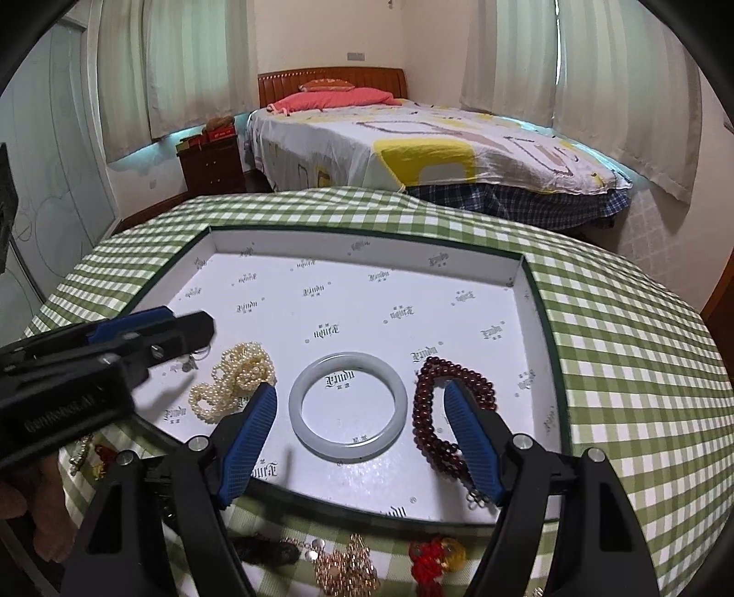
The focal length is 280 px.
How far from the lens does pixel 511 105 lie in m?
1.17

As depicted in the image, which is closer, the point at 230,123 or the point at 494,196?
the point at 494,196

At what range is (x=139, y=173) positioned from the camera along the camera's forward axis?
1580mm

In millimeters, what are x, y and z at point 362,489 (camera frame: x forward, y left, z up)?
(126, -2, -91)

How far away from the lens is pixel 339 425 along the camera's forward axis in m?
0.15

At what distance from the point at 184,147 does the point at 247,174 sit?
25.04 inches

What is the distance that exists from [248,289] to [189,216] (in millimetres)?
272

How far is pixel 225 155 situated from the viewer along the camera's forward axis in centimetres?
161.8

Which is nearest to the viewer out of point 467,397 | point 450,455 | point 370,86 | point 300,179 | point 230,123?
point 467,397

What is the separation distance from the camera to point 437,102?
181.8 cm

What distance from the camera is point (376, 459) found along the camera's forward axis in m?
0.14

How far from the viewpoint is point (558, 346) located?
0.19 meters

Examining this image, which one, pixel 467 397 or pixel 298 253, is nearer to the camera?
pixel 467 397

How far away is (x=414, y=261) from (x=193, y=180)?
2085 mm

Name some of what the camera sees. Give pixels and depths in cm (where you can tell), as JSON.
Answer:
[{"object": "gold chain", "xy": [344, 570]}, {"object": "tablecloth", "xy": [620, 345]}, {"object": "red knotted charm", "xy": [431, 560]}, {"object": "dark red bead bracelet", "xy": [425, 413]}, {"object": "white bangle", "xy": [303, 404]}, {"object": "bed", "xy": [436, 152], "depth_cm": 43.3}]

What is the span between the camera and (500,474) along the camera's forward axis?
6.2 cm

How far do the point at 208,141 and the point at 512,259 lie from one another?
6.966 ft

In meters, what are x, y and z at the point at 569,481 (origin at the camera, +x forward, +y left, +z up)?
(0.055, -0.063, -0.050)
